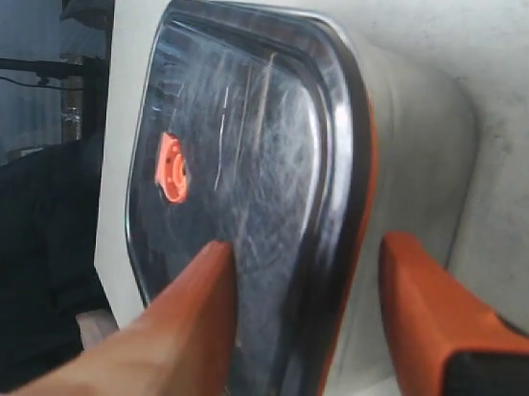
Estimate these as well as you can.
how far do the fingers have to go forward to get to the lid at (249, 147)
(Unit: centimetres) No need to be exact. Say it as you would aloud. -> four centimetres
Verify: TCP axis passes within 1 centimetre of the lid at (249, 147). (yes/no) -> no
